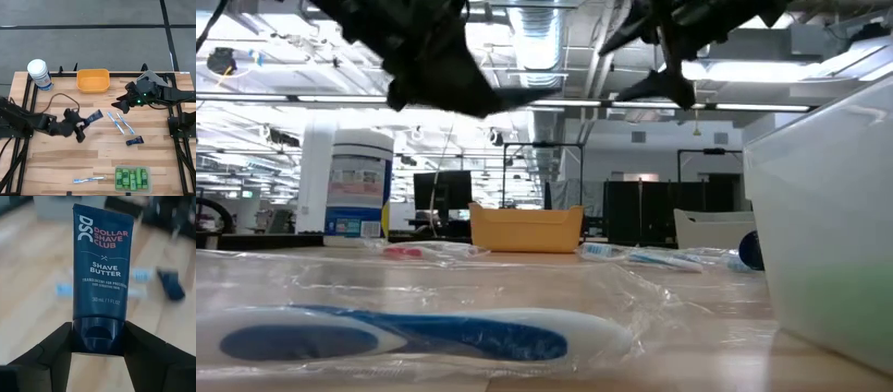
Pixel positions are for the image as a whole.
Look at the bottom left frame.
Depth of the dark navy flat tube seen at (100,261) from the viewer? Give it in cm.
9.7
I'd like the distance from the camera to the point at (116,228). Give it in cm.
9.9
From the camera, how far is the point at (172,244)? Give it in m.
0.501
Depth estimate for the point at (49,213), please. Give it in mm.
448
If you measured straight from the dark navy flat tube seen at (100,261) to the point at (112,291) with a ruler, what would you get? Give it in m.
0.018
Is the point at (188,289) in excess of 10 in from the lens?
yes
